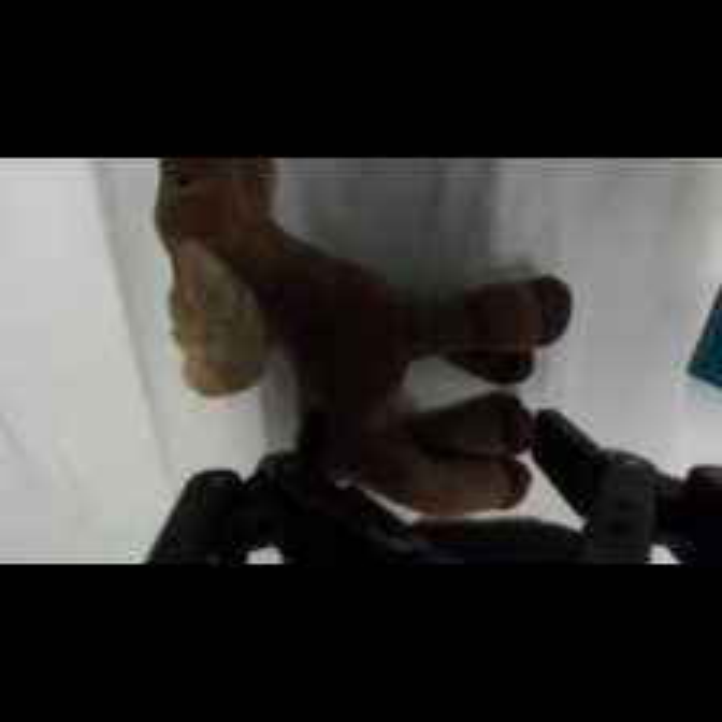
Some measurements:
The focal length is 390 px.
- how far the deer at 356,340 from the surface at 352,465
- 2.4 inches.
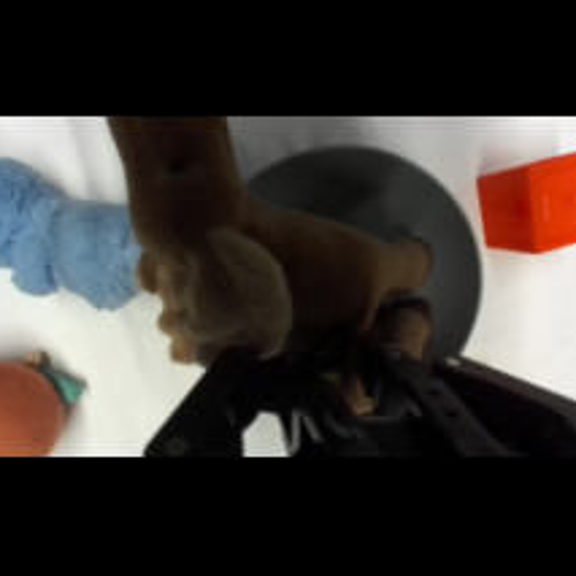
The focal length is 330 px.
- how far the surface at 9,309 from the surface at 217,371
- 9.7 inches.
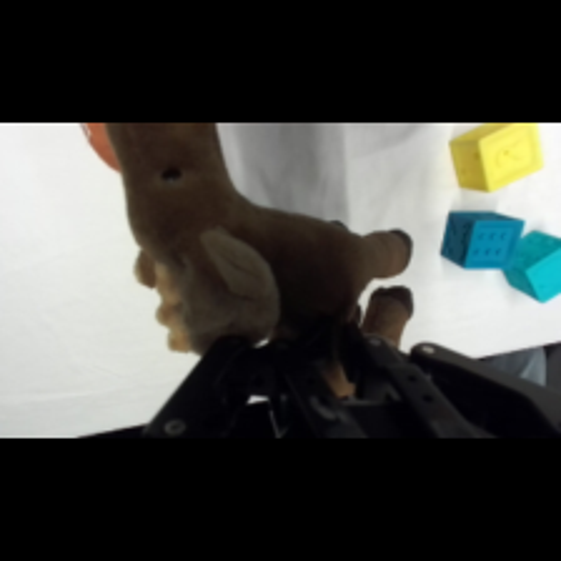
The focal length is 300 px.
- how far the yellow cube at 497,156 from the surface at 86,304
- 20.2 inches.
